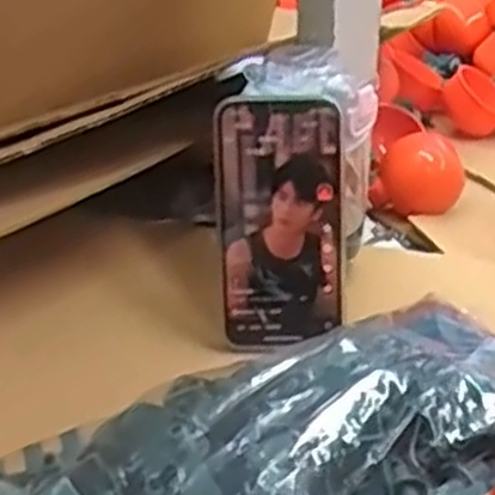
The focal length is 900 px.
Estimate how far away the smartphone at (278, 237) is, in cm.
51.7
